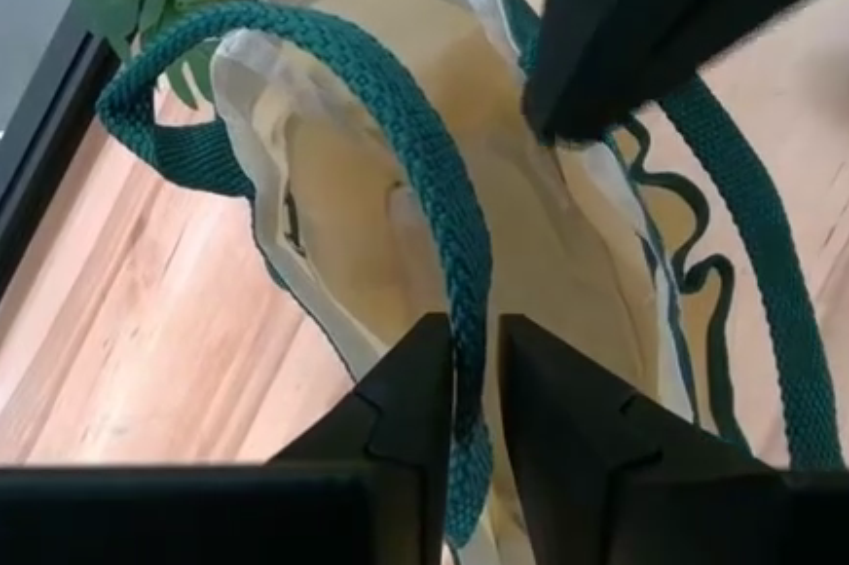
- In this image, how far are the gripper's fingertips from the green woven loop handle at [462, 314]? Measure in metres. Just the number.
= 0.013
